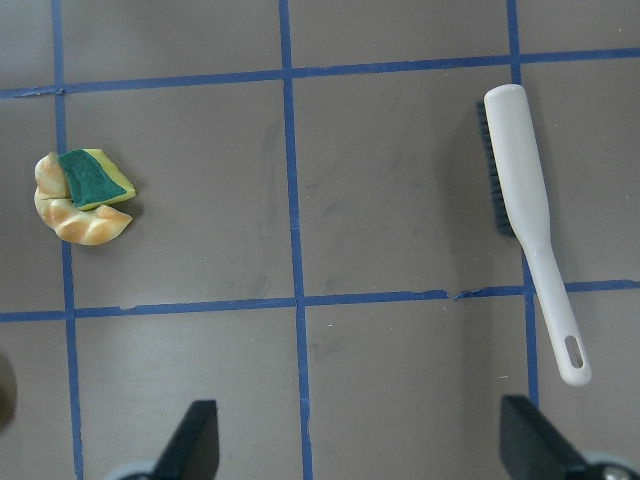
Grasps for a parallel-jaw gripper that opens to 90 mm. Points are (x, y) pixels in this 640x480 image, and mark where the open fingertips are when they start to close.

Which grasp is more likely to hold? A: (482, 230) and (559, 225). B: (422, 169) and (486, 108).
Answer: A

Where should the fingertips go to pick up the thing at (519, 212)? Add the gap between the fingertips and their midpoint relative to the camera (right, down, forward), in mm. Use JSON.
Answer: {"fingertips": [[488, 247], [564, 224]], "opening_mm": 78, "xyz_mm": [197, -1, 454]}

